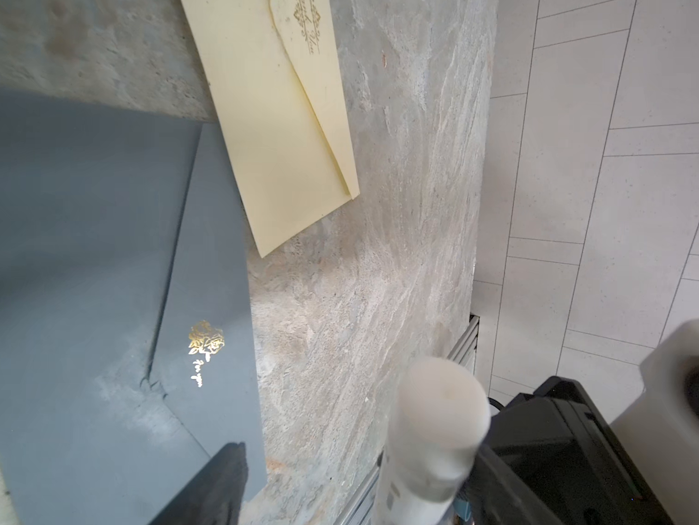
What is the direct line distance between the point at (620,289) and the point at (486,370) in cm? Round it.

31 centimetres

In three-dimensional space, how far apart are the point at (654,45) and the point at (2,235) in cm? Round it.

71 centimetres

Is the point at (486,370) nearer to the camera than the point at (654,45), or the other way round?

The point at (654,45)

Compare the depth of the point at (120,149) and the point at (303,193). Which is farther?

The point at (303,193)

